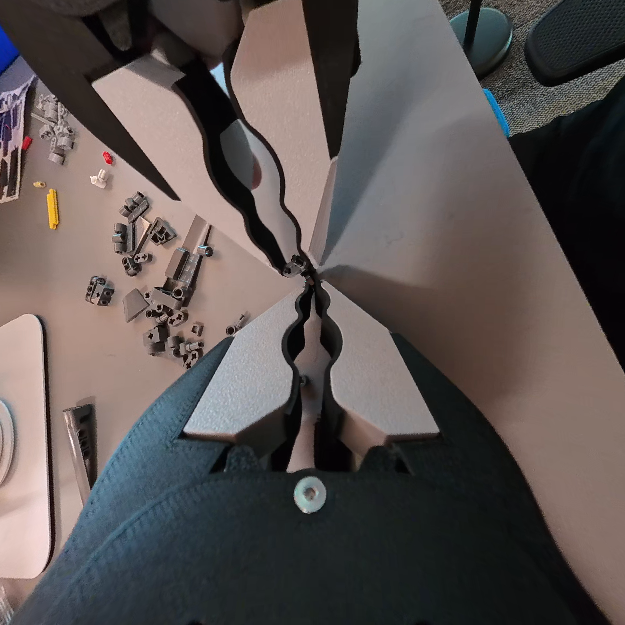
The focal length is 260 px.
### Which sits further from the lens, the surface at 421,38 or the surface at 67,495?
surface at 67,495

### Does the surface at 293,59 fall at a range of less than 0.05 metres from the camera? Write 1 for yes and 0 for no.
0

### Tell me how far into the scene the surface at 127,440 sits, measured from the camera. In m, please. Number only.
0.062

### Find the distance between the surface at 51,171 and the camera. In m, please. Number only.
0.278

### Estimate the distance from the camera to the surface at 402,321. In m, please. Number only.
0.138

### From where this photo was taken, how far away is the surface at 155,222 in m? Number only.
0.206

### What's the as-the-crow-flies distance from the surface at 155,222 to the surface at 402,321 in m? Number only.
0.199

